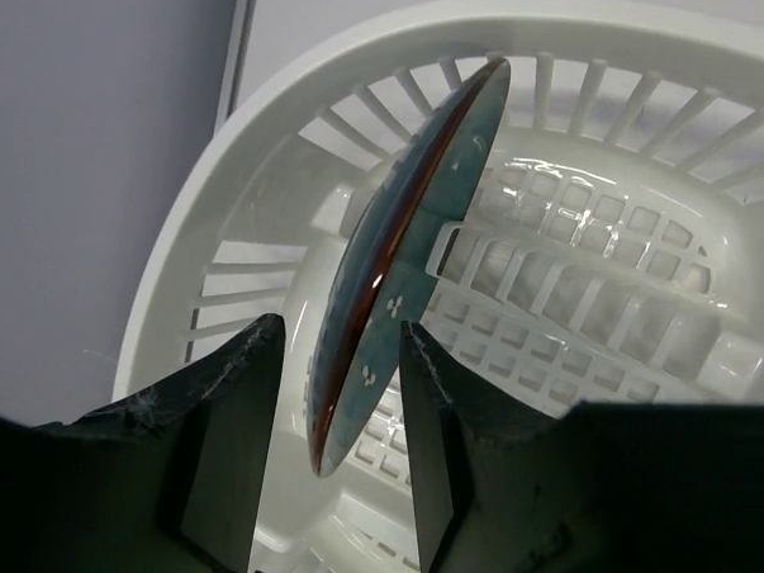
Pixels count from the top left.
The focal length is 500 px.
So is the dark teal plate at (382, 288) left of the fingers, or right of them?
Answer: Right, as far as I can tell.
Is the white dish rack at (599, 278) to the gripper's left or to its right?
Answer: Right, I think.
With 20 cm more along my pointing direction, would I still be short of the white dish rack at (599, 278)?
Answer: no
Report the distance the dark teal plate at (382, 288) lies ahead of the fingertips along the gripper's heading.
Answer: 1.1 in in the pointing direction.
